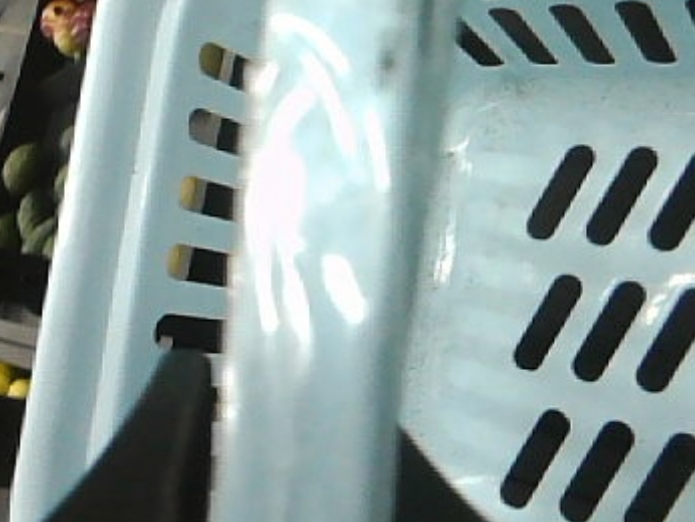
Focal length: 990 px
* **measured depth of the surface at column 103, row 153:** 0.23 meters
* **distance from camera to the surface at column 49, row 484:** 0.23 meters
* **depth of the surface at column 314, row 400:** 0.08 meters
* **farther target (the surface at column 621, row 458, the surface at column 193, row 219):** The surface at column 621, row 458
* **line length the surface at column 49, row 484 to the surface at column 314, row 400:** 0.17 meters
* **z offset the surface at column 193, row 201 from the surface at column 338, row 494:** 0.17 meters
